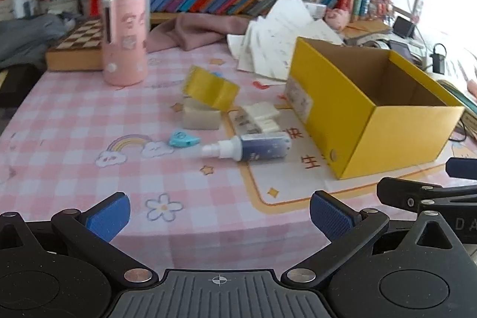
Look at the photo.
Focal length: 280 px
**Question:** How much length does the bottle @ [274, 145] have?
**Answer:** ~11.6 centimeters.

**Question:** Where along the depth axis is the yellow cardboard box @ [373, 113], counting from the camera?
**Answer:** ~27.6 centimeters.

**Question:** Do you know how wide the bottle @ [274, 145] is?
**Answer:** ~3.3 centimeters.

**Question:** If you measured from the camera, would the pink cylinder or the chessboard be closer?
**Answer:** The pink cylinder.

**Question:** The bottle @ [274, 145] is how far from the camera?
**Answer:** ~35.0 centimeters.

